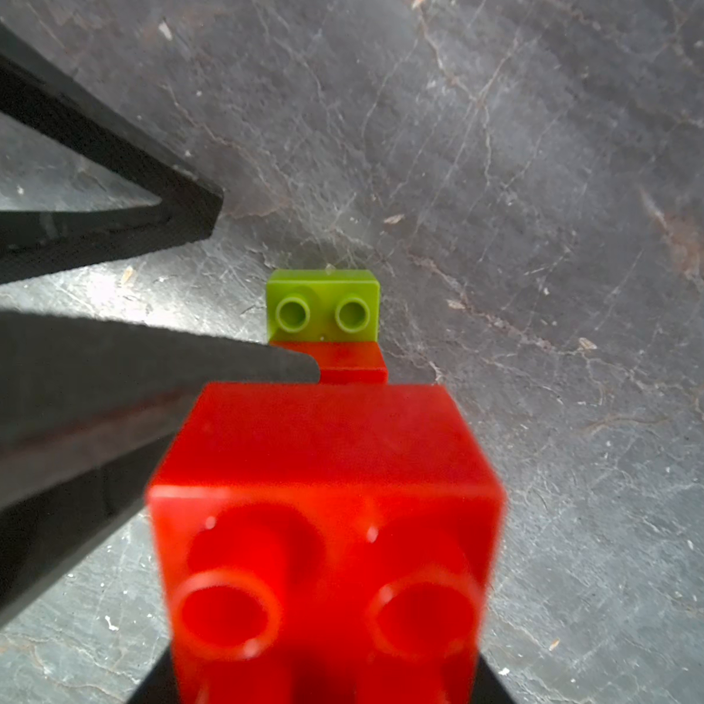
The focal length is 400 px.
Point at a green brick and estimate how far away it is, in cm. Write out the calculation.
Pixel: (324, 304)
Endpoints: (266, 305), (378, 305)
Apparent span = 378 − 266 = 112 px
Physical span ≈ 3.1 cm
Distance = focal length × physical span / apparent span = 400 × 3.1 / 112 = 11.1 cm
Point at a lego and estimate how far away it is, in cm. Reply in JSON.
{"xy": [351, 362], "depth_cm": 10.1}
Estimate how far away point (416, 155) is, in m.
0.12
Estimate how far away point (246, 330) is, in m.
0.13
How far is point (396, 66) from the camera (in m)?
0.11
